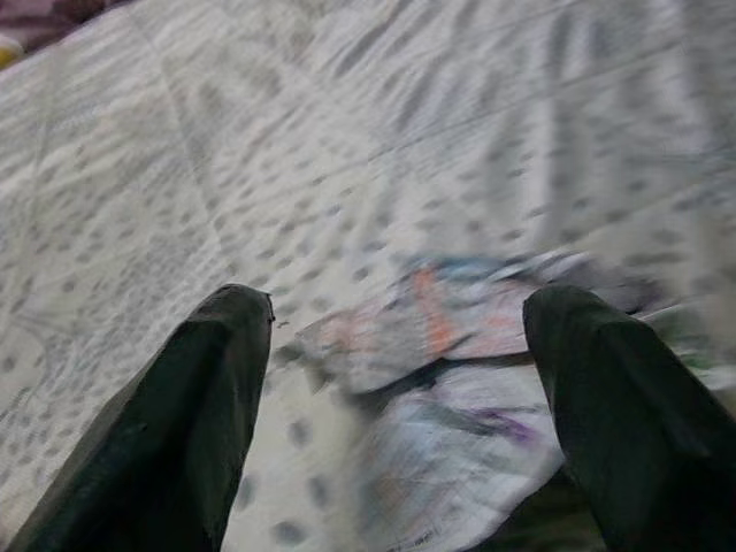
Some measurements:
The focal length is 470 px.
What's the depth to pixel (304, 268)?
It's roughly 19.1 centimeters from the lens.

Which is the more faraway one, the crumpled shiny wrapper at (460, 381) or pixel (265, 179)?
Looks like pixel (265, 179).

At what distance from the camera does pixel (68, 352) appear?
The camera is 18.2 centimeters from pixel (68, 352).

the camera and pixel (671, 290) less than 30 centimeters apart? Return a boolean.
true

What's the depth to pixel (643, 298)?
About 14.2 centimeters.

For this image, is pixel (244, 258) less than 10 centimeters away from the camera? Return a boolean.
false

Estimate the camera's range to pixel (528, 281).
14.7 centimeters or so.

